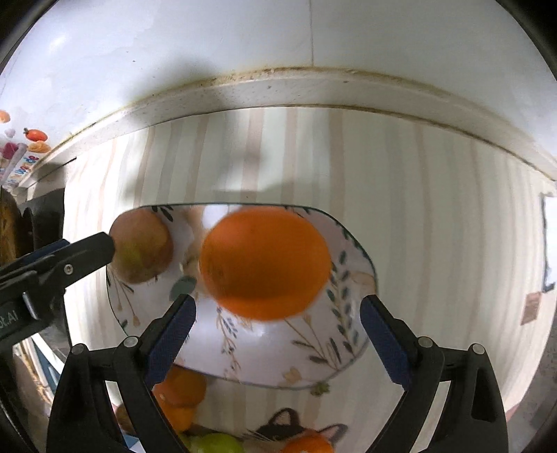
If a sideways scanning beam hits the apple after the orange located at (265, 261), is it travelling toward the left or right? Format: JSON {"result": "left"}
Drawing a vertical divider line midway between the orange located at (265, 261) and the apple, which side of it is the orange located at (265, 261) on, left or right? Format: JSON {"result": "right"}
